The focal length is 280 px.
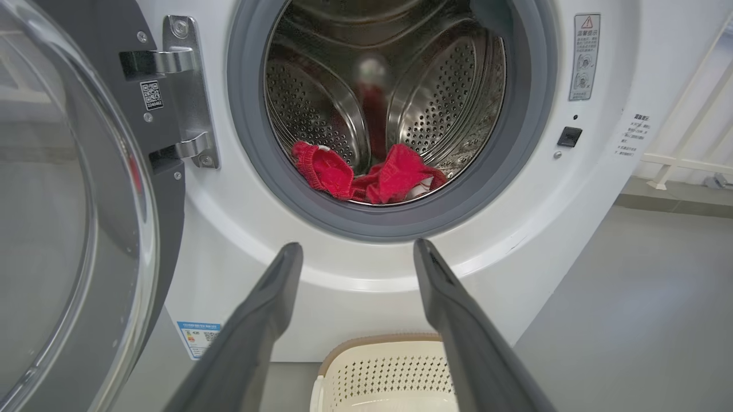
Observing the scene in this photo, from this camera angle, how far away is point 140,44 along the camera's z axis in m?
0.184

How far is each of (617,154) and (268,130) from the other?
14.75 inches

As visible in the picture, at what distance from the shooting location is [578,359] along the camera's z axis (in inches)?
21.55

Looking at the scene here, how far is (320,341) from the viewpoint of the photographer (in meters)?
0.438

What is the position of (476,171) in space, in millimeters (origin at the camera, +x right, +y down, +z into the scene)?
(138, -36, 347)

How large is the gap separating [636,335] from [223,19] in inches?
37.41

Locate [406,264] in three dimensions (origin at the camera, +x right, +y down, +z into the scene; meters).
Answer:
(0.057, 0.087, 0.385)

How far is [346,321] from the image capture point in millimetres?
414

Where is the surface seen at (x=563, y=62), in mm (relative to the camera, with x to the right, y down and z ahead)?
(189, -132, 259)

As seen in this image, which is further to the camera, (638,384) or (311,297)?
(638,384)

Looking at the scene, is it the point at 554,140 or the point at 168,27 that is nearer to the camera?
the point at 168,27

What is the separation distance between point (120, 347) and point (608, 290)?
98.6 centimetres

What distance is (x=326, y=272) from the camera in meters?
0.377

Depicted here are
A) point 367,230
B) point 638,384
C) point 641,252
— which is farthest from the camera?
point 641,252

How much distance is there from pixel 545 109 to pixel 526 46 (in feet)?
0.217

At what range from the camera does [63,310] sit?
0.558 feet

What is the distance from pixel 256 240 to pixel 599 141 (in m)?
0.401

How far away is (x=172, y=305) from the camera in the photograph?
0.370 meters

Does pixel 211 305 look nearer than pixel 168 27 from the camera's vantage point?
No

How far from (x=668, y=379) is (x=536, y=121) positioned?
2.178 feet

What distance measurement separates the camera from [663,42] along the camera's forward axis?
236mm

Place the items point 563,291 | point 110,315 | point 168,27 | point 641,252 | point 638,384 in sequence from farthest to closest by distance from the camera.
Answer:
point 641,252
point 563,291
point 638,384
point 168,27
point 110,315

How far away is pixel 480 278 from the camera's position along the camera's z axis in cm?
38.7
